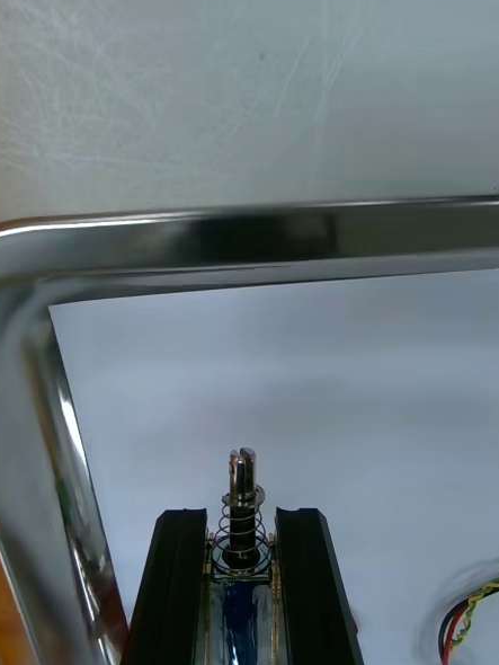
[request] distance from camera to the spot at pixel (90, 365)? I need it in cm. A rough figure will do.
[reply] 13cm
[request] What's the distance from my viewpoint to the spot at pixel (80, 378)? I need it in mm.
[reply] 131mm
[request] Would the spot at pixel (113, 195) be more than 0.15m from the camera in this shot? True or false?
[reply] False
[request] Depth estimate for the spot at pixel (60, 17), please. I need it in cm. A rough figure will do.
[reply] 10cm
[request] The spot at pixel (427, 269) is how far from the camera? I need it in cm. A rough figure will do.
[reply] 13cm
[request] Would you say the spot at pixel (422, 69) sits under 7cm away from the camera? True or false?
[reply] False
